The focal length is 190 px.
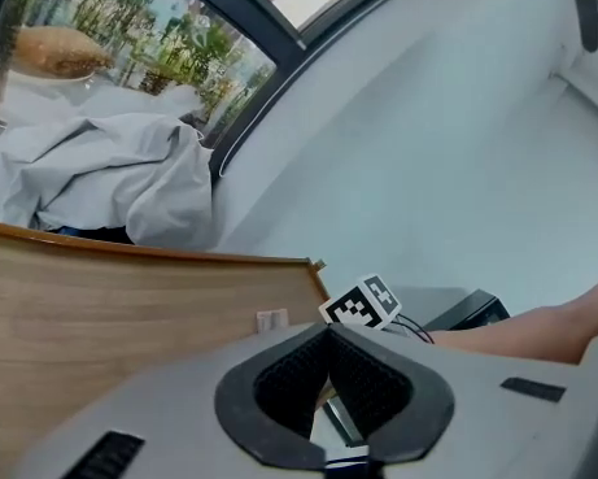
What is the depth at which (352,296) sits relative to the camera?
22.4 centimetres

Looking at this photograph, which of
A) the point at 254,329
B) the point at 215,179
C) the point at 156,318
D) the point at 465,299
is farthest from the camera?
the point at 465,299

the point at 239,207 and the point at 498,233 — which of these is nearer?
the point at 239,207

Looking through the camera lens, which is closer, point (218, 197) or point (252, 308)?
point (252, 308)

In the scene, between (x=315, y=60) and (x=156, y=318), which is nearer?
(x=156, y=318)

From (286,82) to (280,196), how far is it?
33.8 centimetres

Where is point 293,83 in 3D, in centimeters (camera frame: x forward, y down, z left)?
(48.2, -45.5, 2.6)

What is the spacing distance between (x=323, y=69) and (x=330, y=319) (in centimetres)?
59.3

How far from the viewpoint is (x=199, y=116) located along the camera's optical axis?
681mm

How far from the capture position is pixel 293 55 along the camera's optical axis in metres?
0.44

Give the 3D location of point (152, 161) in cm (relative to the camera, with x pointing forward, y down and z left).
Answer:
(41.5, -18.7, 36.8)

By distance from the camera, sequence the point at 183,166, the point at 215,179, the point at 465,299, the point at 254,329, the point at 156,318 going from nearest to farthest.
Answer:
the point at 156,318 → the point at 254,329 → the point at 183,166 → the point at 215,179 → the point at 465,299

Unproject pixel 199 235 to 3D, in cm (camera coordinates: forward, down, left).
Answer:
(47.6, -0.8, 25.2)

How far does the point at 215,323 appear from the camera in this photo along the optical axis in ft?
0.89

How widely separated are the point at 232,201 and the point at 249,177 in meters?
0.09

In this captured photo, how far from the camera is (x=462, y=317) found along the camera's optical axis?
2.159 feet

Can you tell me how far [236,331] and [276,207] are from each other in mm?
360

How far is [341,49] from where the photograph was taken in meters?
0.39

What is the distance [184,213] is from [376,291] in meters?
0.42

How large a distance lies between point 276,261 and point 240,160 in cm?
35.0

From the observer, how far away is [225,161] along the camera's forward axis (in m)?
0.61

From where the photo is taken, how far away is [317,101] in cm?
42.0

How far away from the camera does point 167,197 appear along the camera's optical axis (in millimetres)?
382
